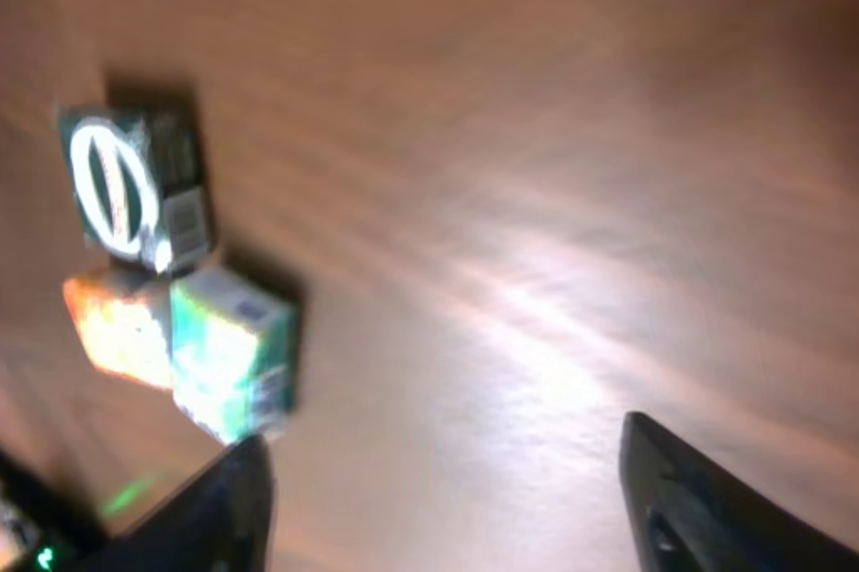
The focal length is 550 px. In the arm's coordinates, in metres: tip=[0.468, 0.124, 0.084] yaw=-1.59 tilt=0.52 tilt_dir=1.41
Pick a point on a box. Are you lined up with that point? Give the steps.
Box: pixel (131, 156)
Going straight down, the gripper lands at: (574, 293)
Gap right in the picture ≈ -0.175 m
Gap up in the picture ≈ 0.032 m
Picture right, in the arm's axes = (cos(yaw), sin(yaw)) = (cos(-1.59), sin(-1.59)) = (-0.019, -1.000)
Picture up, in the arm's axes = (-sin(yaw), cos(yaw)) = (1.000, -0.019)
Move = gap right · picture right + gap up · picture up = -0.175 · (-0.019, -1.000) + 0.032 · (1.000, -0.019) = (0.035, 0.174) m
Target = tip + move = (0.468, 0.124) + (0.035, 0.174) = (0.503, 0.298) m
Distance to move = √(0.035² + 0.174²) = 0.177 m
Lined up (within 0.02 m)? 0.177 ≥ 0.02, so no
